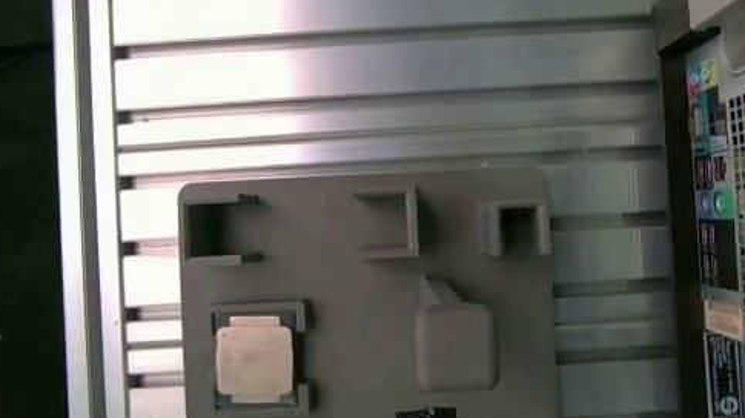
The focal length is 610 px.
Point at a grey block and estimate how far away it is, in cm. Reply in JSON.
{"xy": [453, 343], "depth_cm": 21.8}
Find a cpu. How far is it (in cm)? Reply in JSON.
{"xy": [255, 363], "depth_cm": 34.3}
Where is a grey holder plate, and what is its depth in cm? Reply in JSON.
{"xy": [347, 286], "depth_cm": 35.9}
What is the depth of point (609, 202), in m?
0.364
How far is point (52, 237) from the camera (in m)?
1.210
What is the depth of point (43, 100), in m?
1.223
